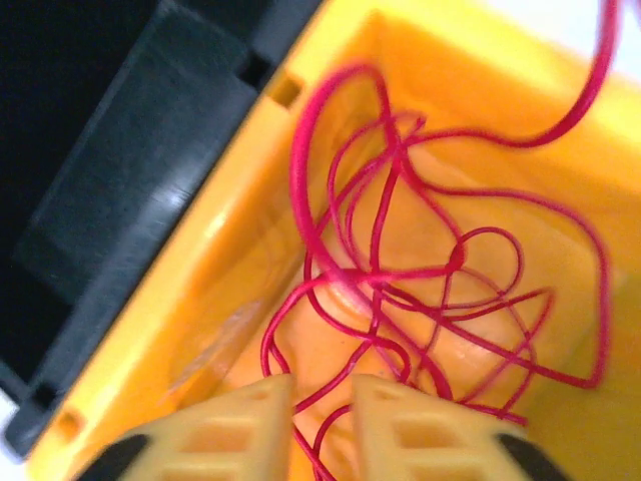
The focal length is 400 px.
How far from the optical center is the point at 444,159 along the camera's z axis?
141mm

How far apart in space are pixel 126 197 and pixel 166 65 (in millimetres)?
62

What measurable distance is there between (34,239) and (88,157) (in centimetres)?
4.7

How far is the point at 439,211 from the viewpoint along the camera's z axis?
144 millimetres

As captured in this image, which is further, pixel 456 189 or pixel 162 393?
pixel 456 189

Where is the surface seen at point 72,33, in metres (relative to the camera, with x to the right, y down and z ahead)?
(-0.097, -0.083, 0.153)

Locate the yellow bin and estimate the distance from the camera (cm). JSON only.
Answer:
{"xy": [220, 261], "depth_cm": 9.0}

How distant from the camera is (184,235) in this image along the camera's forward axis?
8.5cm

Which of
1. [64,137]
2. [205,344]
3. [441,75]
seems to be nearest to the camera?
[441,75]

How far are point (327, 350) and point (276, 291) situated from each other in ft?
0.10

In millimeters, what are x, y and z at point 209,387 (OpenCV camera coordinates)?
(-41, 53, 146)

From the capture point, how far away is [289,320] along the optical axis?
15.2 centimetres

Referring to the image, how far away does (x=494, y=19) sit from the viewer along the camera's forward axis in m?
0.07

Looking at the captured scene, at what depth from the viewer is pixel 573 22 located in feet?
0.47

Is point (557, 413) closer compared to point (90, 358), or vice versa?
point (90, 358)

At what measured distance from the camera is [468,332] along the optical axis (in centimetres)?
14.2

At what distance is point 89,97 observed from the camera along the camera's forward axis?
0.17m

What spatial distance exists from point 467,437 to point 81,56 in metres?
0.19
